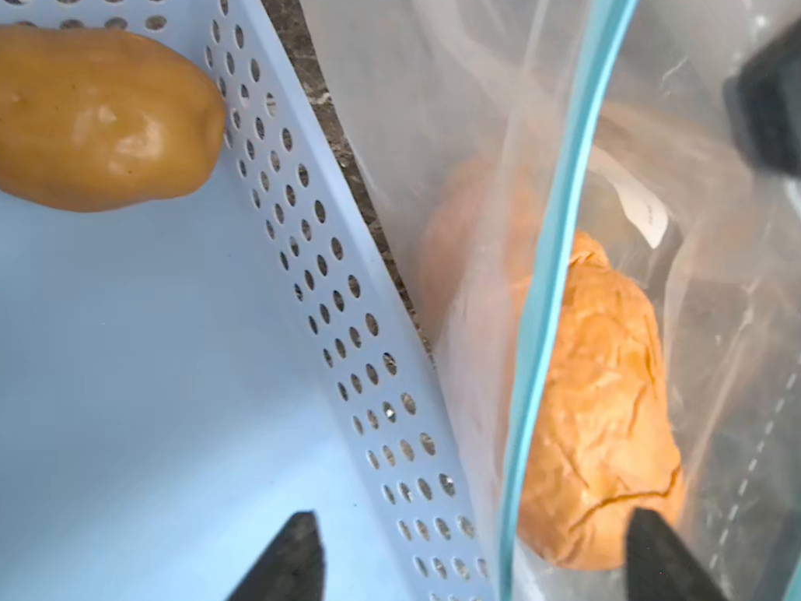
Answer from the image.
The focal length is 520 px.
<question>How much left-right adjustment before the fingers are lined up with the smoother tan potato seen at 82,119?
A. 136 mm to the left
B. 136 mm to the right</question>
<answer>A.</answer>
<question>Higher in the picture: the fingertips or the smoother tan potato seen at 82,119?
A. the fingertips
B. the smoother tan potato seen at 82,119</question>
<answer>B.</answer>
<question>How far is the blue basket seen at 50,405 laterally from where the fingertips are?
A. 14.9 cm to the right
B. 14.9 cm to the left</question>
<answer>B.</answer>
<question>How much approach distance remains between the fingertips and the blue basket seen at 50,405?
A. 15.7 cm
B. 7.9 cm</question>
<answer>B.</answer>
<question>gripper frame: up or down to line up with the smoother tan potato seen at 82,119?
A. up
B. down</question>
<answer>A.</answer>
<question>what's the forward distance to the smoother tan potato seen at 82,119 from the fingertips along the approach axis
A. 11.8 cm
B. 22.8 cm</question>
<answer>A.</answer>
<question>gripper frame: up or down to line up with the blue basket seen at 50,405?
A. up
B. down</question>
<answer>B.</answer>
